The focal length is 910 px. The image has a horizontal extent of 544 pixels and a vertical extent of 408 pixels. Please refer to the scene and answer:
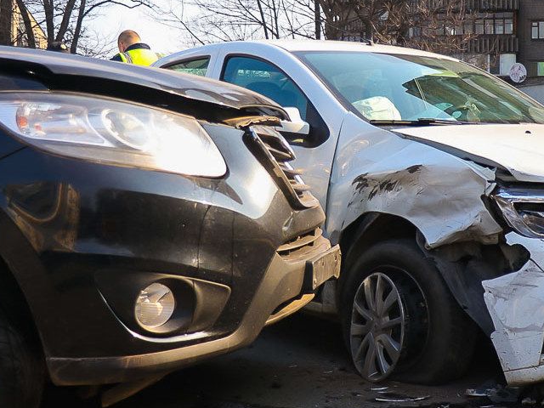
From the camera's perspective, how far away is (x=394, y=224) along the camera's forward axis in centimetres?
419

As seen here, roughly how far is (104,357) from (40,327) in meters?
0.20

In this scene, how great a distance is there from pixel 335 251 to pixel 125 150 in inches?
46.1

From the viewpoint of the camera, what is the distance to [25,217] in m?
2.63

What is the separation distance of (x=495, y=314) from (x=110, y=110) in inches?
68.5

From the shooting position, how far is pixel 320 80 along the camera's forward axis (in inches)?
184

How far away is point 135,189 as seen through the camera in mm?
2701

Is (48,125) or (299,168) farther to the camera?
(299,168)

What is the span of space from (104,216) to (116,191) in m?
0.08

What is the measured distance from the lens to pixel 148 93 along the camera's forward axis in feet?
9.53

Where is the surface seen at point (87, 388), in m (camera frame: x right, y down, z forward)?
(-0.60, 0.60, 2.99)

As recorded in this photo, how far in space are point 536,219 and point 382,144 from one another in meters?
0.93

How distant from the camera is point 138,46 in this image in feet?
23.3

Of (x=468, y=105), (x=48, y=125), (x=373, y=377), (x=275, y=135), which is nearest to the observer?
(x=48, y=125)

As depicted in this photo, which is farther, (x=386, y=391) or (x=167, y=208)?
(x=386, y=391)

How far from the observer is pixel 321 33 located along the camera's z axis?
23.8 metres

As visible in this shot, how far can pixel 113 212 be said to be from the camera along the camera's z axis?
267cm

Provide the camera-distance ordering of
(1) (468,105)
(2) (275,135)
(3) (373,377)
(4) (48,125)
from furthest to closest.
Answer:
(1) (468,105) → (3) (373,377) → (2) (275,135) → (4) (48,125)

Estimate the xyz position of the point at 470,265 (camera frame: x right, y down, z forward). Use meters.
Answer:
(0.83, 0.26, 3.76)

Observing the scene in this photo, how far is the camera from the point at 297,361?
4668 mm

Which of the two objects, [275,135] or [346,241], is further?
[346,241]

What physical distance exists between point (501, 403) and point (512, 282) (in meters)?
0.56

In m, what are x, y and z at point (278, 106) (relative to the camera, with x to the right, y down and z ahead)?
(0.03, -0.37, 3.51)
